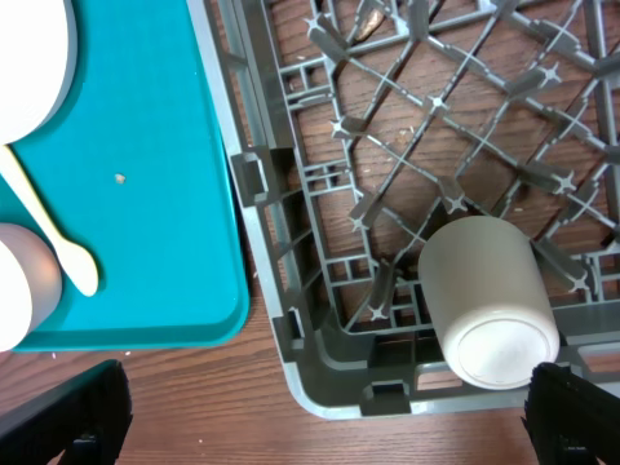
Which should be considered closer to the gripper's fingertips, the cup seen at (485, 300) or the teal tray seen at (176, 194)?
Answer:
The cup.
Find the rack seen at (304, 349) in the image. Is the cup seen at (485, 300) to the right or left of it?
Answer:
Right.
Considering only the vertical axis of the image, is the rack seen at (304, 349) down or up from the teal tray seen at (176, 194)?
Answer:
Down.
